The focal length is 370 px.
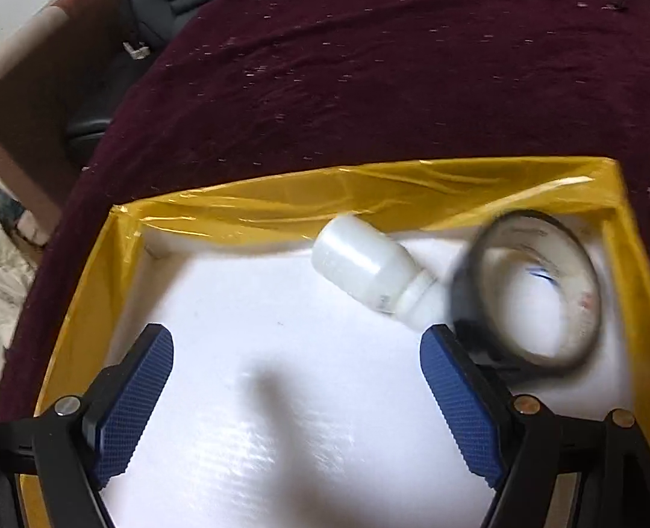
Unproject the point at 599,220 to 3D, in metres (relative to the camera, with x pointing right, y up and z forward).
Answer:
(0.099, 0.013, 0.106)

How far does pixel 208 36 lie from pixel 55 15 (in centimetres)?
114.0

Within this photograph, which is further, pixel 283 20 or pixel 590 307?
pixel 283 20

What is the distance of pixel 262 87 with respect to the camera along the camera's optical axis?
25.7cm

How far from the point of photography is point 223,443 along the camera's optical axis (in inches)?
5.15

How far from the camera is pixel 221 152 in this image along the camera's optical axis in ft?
0.752

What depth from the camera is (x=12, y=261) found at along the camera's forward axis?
3.668 feet

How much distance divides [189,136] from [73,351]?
179 mm

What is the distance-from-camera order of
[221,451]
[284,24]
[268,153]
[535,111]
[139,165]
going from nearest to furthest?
[221,451] < [535,111] < [268,153] < [139,165] < [284,24]

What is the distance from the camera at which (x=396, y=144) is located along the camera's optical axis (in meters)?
0.188

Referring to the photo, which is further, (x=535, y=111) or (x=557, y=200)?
(x=535, y=111)

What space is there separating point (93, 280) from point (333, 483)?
0.435ft

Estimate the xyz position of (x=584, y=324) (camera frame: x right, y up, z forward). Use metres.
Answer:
(0.090, -0.023, 0.104)

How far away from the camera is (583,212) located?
10.7 cm

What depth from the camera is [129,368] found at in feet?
0.277

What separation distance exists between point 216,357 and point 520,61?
9.89 inches

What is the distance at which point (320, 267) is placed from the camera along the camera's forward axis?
14.4 centimetres

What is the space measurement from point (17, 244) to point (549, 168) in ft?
5.426

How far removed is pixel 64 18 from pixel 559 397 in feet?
5.179

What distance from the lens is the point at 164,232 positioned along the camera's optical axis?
0.543ft

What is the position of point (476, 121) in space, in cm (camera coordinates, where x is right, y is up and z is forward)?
(8.5, 7.5, 18.0)

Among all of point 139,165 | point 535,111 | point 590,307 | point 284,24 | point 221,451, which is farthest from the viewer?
point 284,24
